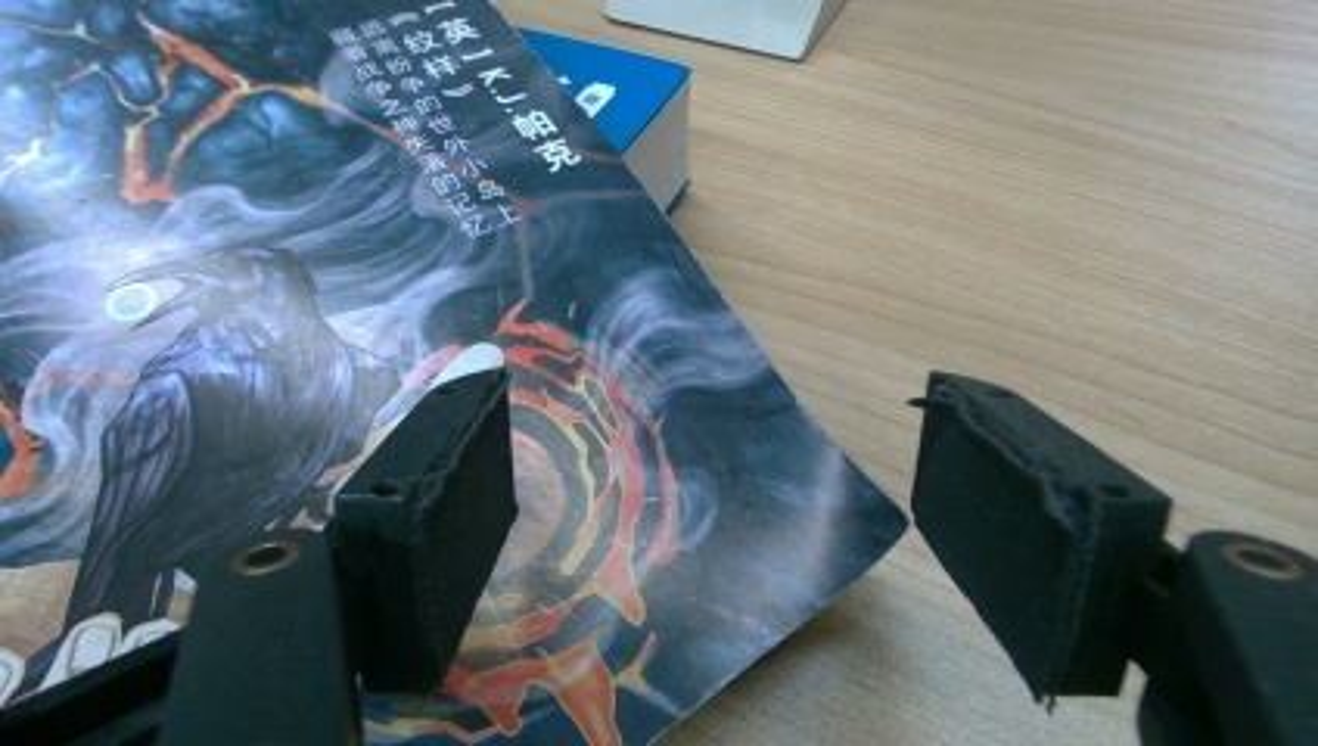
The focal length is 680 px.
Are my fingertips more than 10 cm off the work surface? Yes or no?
no
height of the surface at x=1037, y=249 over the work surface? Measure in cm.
0.0
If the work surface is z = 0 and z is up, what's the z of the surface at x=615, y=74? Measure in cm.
4.2
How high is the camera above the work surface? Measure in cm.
14.0
